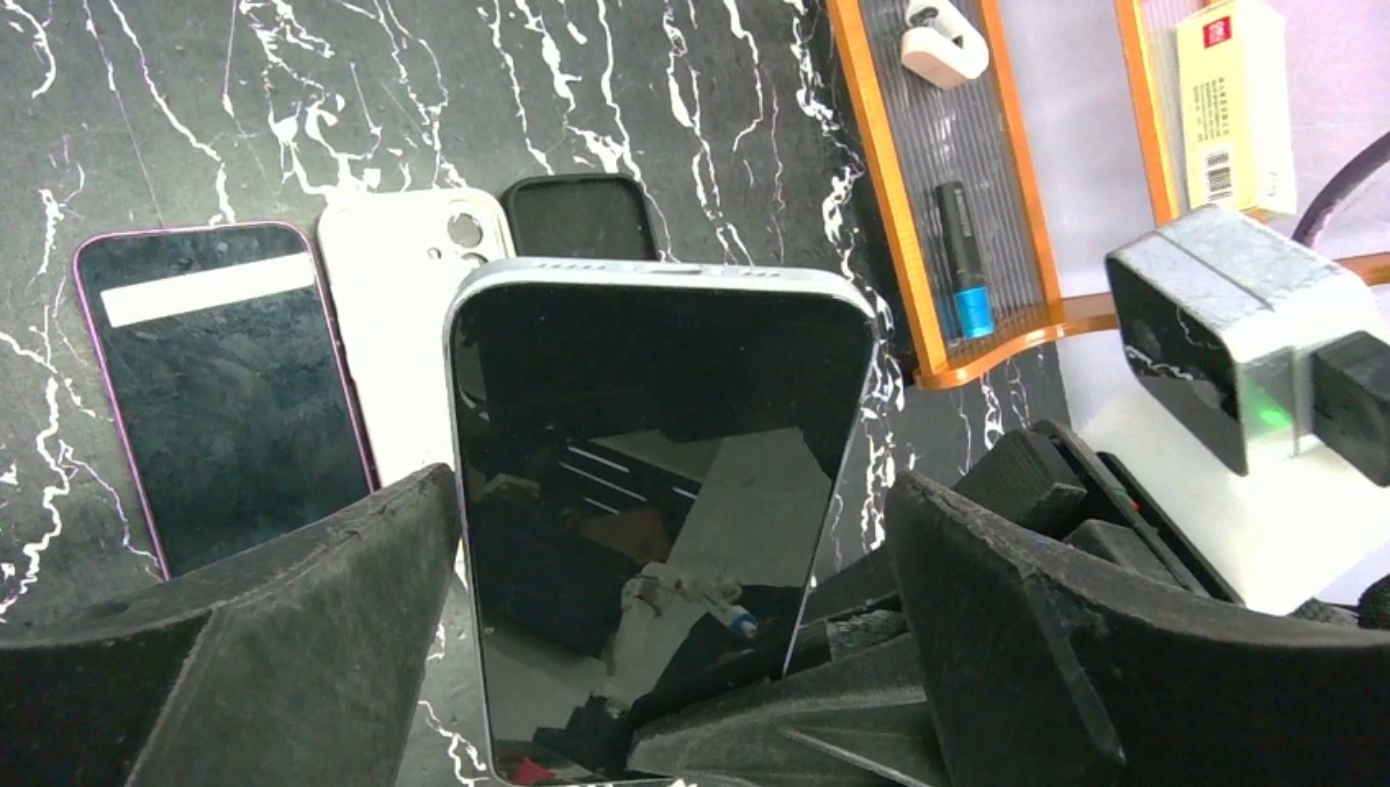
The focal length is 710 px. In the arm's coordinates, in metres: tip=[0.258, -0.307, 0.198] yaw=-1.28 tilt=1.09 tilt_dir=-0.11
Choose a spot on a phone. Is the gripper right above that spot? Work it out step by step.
Phone: at (656, 525)
Spot straight below the gripper: (670, 484)
Error right in the image ≈ -0.011 m
Error up in the image ≈ -0.007 m
Image right, in the arm's axes = (cos(yaw), sin(yaw)) = (cos(-1.28), sin(-1.28)) = (0.287, -0.958)
Image up, in the arm's axes = (-sin(yaw), cos(yaw)) = (0.958, 0.287)
Move = error right × image right + error up × image up = -0.011 × (0.287, -0.958) + (-0.007) × (0.958, 0.287) = (-0.010, 0.009) m
New position = tip + move = (0.258, -0.307) + (-0.010, 0.009) = (0.248, -0.298) m
Distance to move = √((-0.010)² + 0.009²) = 0.013 m
Lined up (within 0.02 m)? 0.013 < 0.02, so yes
